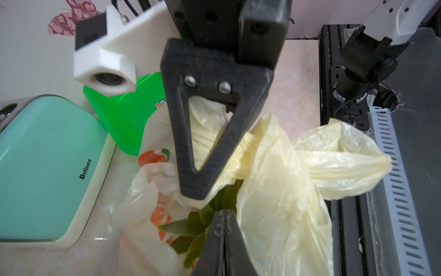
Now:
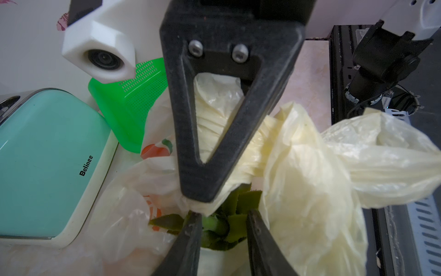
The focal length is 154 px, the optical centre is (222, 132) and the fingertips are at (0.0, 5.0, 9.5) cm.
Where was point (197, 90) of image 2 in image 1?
[191, 110]
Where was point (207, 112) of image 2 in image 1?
[200, 129]
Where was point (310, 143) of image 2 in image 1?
[280, 152]
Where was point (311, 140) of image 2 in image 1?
[281, 150]
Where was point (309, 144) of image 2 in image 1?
[279, 153]
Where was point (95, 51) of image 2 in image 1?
[102, 73]
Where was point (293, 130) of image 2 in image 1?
[267, 143]
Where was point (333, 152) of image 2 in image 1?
[298, 158]
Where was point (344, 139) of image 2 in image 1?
[311, 145]
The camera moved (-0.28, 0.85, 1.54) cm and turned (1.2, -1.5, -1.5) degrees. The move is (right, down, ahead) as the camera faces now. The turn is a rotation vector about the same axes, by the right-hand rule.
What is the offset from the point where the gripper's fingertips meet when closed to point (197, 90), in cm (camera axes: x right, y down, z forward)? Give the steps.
Same point in image 1: (191, 110)
Lens distortion: small
Corrected for the turn = (191, 110) rotated by (-1.2, 1.5, 1.5) degrees = (196, 113)
Shift in y = 113 - 90 = 23 px
Pixels from centre = 113 - 132 = -19 px
Depth = (focal length × move down - pixels from centre × move ahead) / shift = (154 × 0.85 - (-19) × 1.54) / 23 = (130.9 - (-29.26)) / 23 = 160.16 / 23 = 7.0 cm
Right of the camera = (x - centre x) × depth / focal length = (197 - 222) × 7.0 / 154 = -1.1 cm
Down from the camera = (y - centre y) × depth / focal length = (90 - 132) × 7.0 / 154 = -1.9 cm
From the fingertips = (right, down, depth) - fingertips = (-1.1, -1.9, 7.0) - (0.0, 5.0, 9.5) = (-1.1, -6.9, -2.5) cm
Would closing now pinch that exact spot? no
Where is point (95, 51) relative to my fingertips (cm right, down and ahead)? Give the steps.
Same point in image 1: (102, 73)
Lens distortion: small
Corrected for the turn = (102, 73) rotated by (-1.2, 1.5, 1.5) degrees = (111, 75)
Shift in y = 75 - 51 = 24 px
Pixels from centre = 75 - 132 = -57 px
Depth = (focal length × move down - pixels from centre × move ahead) / shift = (154 × 0.85 - (-57) × 1.54) / 24 = (130.9 - (-87.78)) / 24 = 218.68 / 24 = 9.1 cm
Right of the camera ≈ -7.5 cm
Down from the camera ≈ -4.4 cm
From the fingertips = (right, down, depth) - fingertips = (-7.5, -4.4, 9.1) - (0.0, 5.0, 9.5) = (-7.5, -9.4, -0.4) cm
Would closing now pinch that exact spot? no
